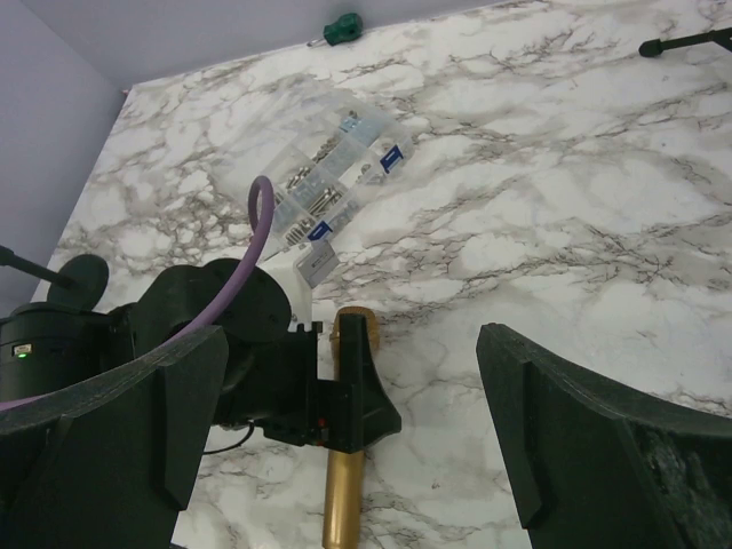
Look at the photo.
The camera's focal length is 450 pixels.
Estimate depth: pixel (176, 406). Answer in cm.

Around 11.0 cm.

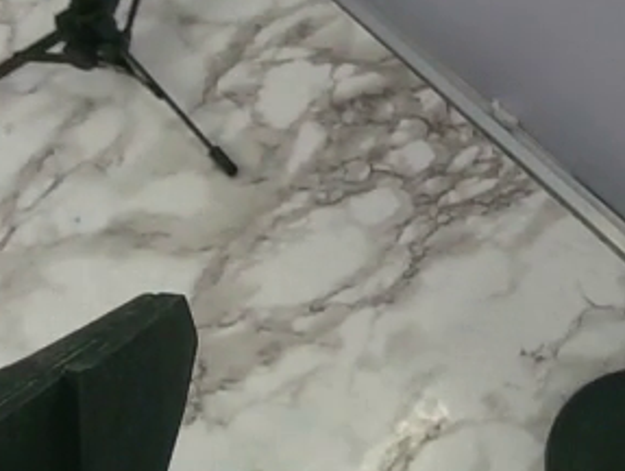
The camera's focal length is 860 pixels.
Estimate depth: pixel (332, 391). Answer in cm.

Around 50.2 cm.

